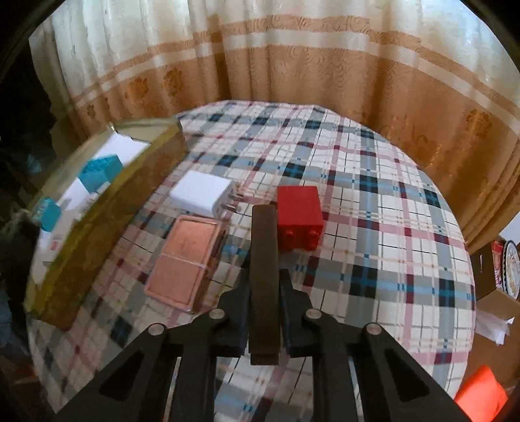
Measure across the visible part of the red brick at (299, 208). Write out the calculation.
True span ≈ 4.8 cm
Opposite edges: (298, 186), (302, 249)
Span in the image = √((302 - 298)² + (249 - 186)²) = 63 px
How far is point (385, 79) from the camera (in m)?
0.24
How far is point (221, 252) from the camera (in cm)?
15.7
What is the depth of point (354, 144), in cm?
22.4
